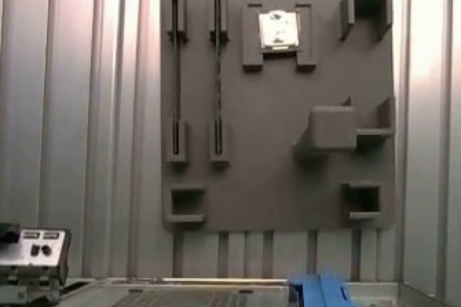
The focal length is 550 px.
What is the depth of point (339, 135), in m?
0.348
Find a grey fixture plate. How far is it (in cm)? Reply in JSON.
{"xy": [273, 108], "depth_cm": 48.2}
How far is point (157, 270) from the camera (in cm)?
48.1
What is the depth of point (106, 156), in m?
0.482
